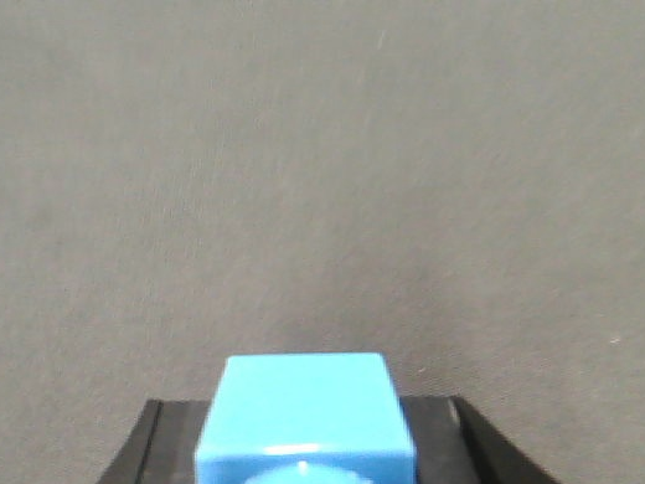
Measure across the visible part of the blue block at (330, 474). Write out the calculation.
Physical size ≈ 3.0 cm
Opposite edges: (196, 474), (414, 474)
Apparent size = 414 - 196 = 218 px
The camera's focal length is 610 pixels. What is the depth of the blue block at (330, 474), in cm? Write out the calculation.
Depth = focal length × physical size / apparent size = 610 × 3.0 / 218 = 8.4 cm
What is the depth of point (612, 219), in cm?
32.0
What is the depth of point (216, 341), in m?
0.307
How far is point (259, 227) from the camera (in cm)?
33.9
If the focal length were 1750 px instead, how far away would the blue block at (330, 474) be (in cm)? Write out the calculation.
Depth = focal length × physical size / apparent size = 1750 × 3.0 / 218 = 24.1 cm
